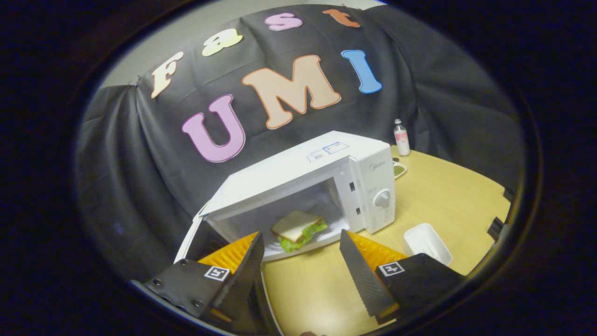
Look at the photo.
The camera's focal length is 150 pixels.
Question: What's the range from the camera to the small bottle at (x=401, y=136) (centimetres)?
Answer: It's about 51.6 centimetres away.

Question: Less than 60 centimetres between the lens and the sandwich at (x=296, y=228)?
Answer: Yes

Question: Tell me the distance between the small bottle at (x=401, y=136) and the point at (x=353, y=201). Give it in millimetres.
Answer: About 454 millimetres apart.

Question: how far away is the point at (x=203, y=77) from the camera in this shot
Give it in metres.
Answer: The depth is 0.441 metres.

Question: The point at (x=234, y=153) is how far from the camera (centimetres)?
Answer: Roughly 60.3 centimetres from the viewpoint.

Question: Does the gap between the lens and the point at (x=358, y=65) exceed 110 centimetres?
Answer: No

